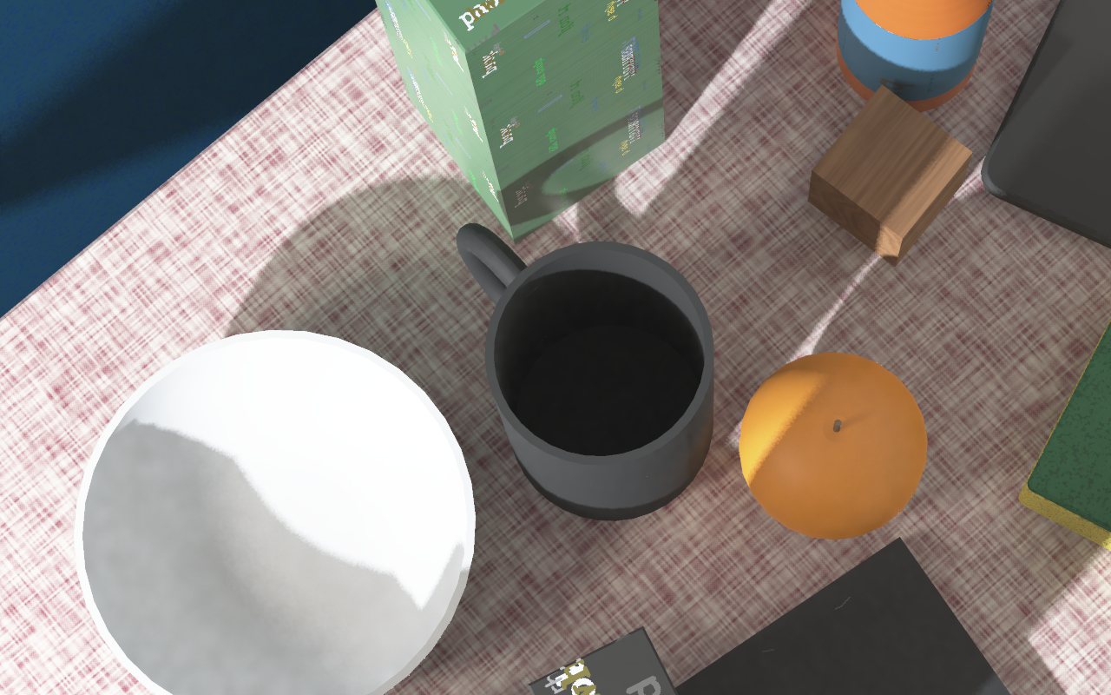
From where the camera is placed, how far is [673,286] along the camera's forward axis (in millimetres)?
932

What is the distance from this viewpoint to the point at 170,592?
3.318 feet

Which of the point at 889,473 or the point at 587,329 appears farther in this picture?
the point at 587,329

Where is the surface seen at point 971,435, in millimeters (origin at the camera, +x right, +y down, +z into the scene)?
(152, 32, 1018)

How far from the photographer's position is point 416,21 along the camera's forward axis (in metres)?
0.89

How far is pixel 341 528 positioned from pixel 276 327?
8.1 centimetres

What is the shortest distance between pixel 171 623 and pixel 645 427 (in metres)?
0.19

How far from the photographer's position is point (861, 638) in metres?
0.99

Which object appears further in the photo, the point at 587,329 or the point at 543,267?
the point at 587,329

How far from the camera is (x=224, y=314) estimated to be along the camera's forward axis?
1.04 meters

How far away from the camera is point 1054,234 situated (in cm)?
103.3

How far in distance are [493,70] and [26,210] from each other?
953 millimetres

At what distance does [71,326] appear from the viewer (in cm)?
104.6

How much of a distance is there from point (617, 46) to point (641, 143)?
4.75 inches

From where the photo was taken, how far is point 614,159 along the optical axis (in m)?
1.03

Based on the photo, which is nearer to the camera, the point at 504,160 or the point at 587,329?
the point at 504,160

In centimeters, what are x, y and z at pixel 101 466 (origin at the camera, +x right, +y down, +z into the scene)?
(-16.1, 4.2, 99.2)

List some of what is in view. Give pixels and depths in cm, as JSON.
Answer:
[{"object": "block", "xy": [888, 175], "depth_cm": 99.9}, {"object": "mug", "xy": [597, 372], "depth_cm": 102.7}]
